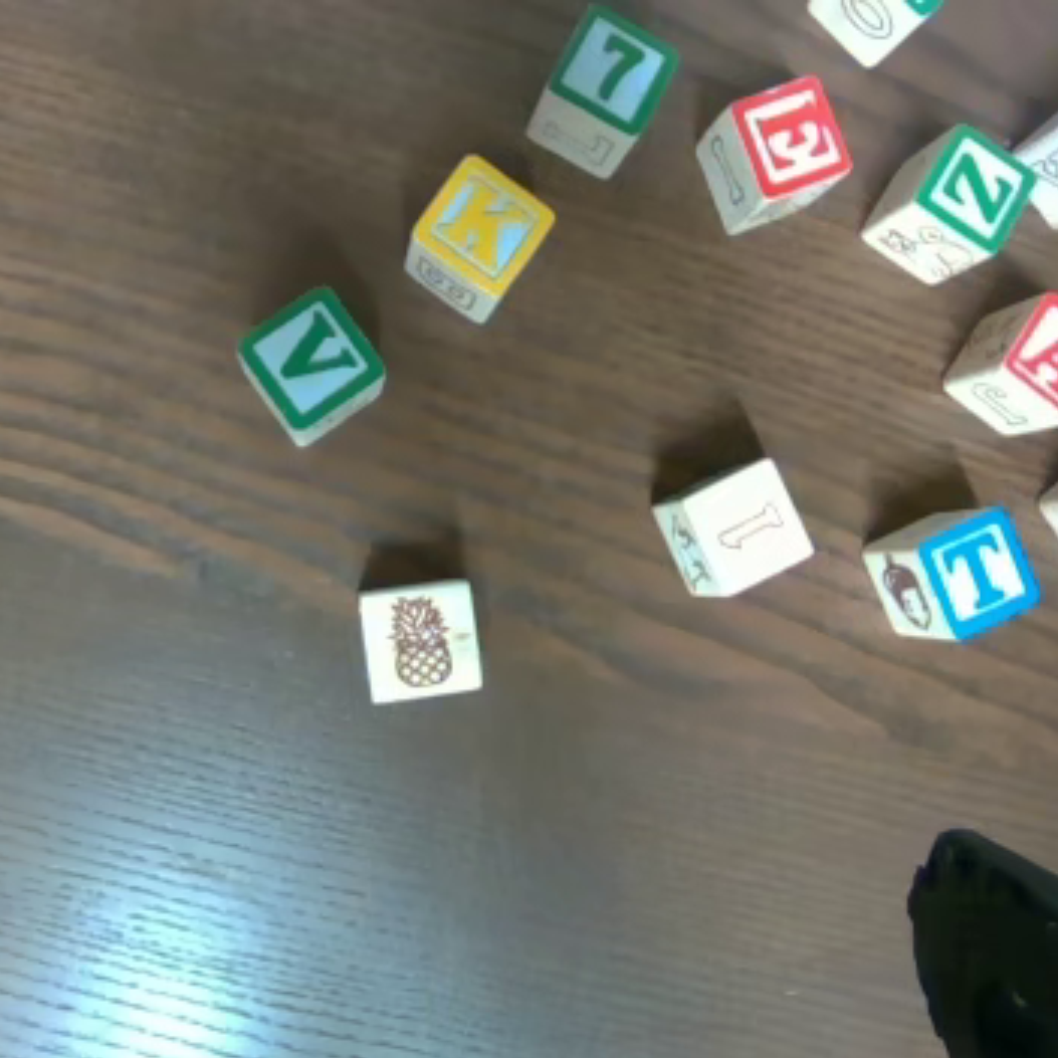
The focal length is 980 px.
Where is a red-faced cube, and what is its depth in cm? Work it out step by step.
Pixel: (776, 161)
Edge pixels: (749, 97), (794, 208)
Apparent size = √((794 - 749)² + (208 - 97)²) = 120 px
Physical size ≈ 3.4 cm
Distance = focal length × physical size / apparent size = 980 × 3.4 / 120 = 27.8 cm
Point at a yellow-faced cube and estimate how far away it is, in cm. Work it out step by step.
Pixel: (483, 227)
Edge pixels: (435, 295), (514, 184)
Apparent size = √((514 - 435)² + (295 - 184)²) = 136 px
Physical size ≈ 3.8 cm
Distance = focal length × physical size / apparent size = 980 × 3.8 / 136 = 27.4 cm
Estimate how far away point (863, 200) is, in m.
0.31
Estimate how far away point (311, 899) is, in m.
0.29
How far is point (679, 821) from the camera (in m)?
0.30
